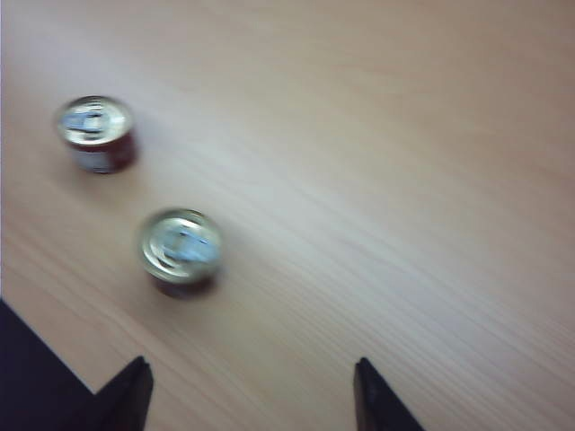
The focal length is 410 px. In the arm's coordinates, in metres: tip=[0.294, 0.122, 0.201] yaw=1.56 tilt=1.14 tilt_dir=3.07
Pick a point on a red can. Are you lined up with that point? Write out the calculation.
Red can: pixel (181, 250)
Spot straight below the gripper: below the image
Gap right in the image ≈ -0.044 m
Gap up in the image ≈ 0.103 m
Image right, in the arm's axes = (cos(yaw), sin(yaw)) = (cos(1.56), sin(1.56)) = (0.011, 1.000)
Image up, in the arm's axes = (-sin(yaw), cos(yaw)) = (-1.000, 0.011)
Move = gap right × image right + gap up × image up = -0.044 × (0.011, 1.000) + 0.103 × (-1.000, 0.011) = (-0.103, -0.043) m
Goal = tip + move = (0.294, 0.122) + (-0.103, -0.043) = (0.191, 0.079) m
Distance to move = √((-0.103)² + (-0.043)²) = 0.112 m
Lined up (within 0.02 m)? 0.112 ≥ 0.02, so no
